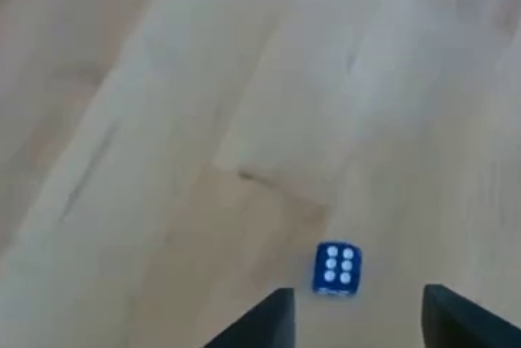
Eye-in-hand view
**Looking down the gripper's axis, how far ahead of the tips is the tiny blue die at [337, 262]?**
28 mm

